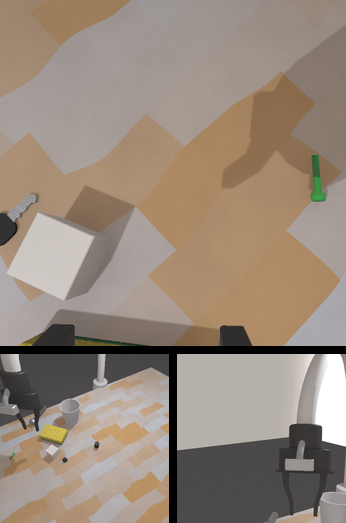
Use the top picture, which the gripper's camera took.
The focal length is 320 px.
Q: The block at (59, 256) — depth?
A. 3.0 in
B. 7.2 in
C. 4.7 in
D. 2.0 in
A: B. 7.2 in
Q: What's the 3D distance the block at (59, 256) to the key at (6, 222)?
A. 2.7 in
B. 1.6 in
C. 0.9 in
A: A. 2.7 in
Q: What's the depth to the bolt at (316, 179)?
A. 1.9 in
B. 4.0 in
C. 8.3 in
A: C. 8.3 in
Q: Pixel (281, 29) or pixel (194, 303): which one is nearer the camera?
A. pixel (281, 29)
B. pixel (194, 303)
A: B. pixel (194, 303)
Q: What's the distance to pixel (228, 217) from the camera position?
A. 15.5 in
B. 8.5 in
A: B. 8.5 in
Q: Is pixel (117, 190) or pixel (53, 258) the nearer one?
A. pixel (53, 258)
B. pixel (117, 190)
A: A. pixel (53, 258)
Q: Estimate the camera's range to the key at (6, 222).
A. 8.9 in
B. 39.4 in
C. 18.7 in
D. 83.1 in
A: A. 8.9 in
